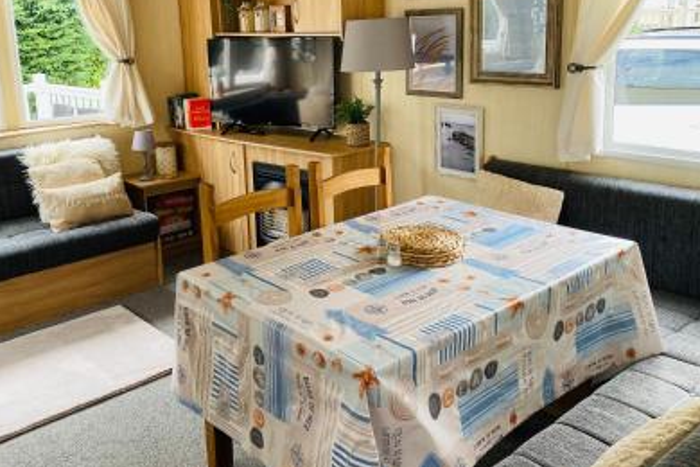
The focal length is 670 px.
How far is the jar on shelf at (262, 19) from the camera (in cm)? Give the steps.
Opposite edges: (260, 1), (262, 32)
Physical size ≈ 20.9 cm
Apparent size = √((262 - 260)² + (32 - 1)²) = 31 px
Distance from the camera = focal length · physical size / apparent size = 670 · 20.9 / 31 = 451.7 cm
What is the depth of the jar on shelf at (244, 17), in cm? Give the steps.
Opposite edges: (244, 1), (247, 33)
Physical size ≈ 22.1 cm
Apparent size = √((247 - 244)² + (33 - 1)²) = 32 px
Distance from the camera = focal length · physical size / apparent size = 670 · 22.1 / 32 = 462.7 cm
